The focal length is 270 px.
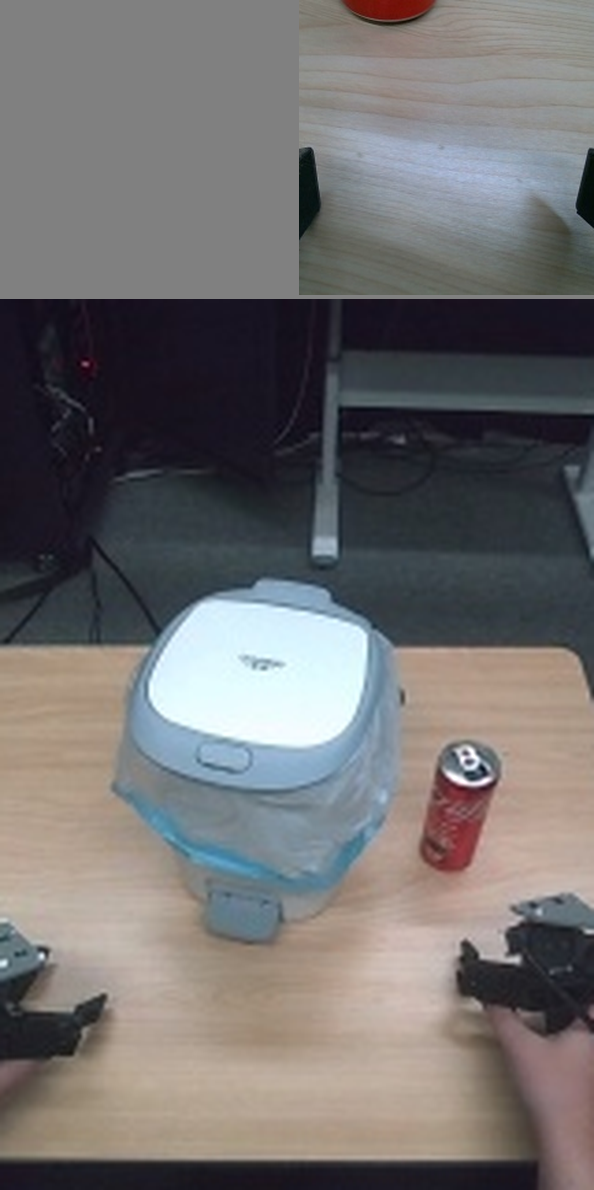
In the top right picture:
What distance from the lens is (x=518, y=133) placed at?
11.9 cm

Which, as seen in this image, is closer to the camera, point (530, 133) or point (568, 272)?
point (568, 272)

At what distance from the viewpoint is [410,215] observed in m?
0.097

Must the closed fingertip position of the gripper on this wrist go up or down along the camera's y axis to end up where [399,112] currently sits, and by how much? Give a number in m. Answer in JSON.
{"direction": "up", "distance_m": 0.022}

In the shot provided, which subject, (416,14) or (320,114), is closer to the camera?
(320,114)

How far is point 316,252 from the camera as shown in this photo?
0.284 feet

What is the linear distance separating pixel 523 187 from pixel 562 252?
26 mm

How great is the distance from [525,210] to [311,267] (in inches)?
3.08

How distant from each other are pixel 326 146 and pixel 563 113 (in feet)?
0.345

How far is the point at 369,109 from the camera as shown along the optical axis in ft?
0.374

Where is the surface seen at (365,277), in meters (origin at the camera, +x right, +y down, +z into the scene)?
(-0.027, 0.043, 0.086)

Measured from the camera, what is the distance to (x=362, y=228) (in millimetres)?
92

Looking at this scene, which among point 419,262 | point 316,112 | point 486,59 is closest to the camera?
point 419,262

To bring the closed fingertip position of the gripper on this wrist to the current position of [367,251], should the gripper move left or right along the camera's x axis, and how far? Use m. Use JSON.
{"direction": "left", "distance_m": 0.026}

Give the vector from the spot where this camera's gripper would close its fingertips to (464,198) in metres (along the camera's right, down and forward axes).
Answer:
(0.007, 0.013, -0.010)

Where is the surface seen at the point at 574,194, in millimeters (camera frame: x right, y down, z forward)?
(50, 19, 109)

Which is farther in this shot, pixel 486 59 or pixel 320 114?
pixel 486 59

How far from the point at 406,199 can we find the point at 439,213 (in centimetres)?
1.3

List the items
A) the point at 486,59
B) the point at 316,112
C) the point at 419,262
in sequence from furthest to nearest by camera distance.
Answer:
the point at 486,59 → the point at 316,112 → the point at 419,262

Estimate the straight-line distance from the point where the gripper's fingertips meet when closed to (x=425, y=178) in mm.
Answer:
13

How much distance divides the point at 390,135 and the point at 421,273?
54 millimetres

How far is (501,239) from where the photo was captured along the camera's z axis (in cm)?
9.8

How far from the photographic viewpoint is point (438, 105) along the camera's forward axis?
0.120 meters

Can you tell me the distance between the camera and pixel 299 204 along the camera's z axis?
74 mm

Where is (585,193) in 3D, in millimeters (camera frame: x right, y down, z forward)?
(42, 14, 85)

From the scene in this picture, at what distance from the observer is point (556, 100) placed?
0.130 m
